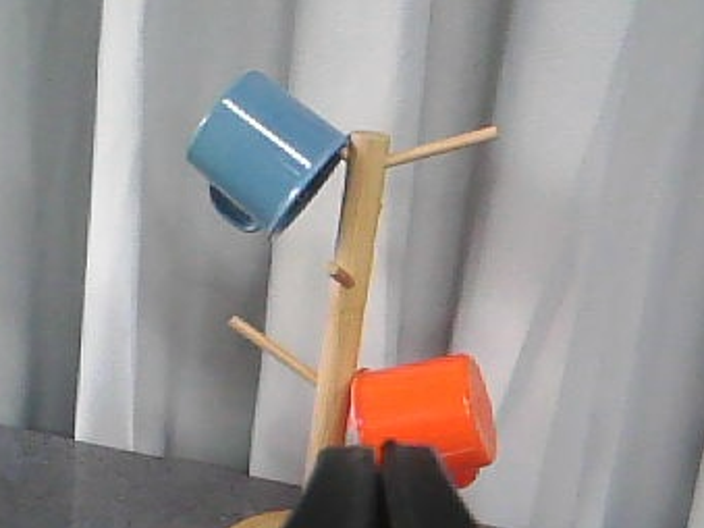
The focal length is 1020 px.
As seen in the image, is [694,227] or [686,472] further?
[686,472]

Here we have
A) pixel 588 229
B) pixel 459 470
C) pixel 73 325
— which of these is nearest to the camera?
pixel 459 470

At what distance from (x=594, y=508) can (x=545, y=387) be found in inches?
4.02

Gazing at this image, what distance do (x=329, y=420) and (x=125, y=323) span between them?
20.0 centimetres

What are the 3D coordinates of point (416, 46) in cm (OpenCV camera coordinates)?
(4.0, -13.5, 63.6)

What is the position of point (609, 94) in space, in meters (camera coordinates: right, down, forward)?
(0.154, -0.101, 0.611)

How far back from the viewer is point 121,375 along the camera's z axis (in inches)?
29.78

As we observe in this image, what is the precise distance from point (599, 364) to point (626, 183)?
0.413 feet

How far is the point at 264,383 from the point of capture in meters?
0.752

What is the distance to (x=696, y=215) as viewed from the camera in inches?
25.65

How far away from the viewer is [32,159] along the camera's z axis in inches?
29.13

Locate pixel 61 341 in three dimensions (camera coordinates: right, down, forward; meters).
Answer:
(-0.222, 0.059, 0.786)

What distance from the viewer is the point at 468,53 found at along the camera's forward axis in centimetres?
66.3

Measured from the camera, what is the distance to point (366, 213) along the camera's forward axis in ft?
1.859

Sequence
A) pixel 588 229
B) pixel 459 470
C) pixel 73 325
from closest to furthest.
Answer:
pixel 459 470, pixel 588 229, pixel 73 325

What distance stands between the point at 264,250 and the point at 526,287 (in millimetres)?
197

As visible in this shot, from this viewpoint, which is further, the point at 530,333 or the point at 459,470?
the point at 530,333

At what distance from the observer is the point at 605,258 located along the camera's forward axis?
0.647 meters

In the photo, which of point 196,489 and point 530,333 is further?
point 196,489

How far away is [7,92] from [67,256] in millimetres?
125

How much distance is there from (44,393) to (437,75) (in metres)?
0.394

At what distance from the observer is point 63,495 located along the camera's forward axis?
2.307ft

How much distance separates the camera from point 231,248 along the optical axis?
758mm
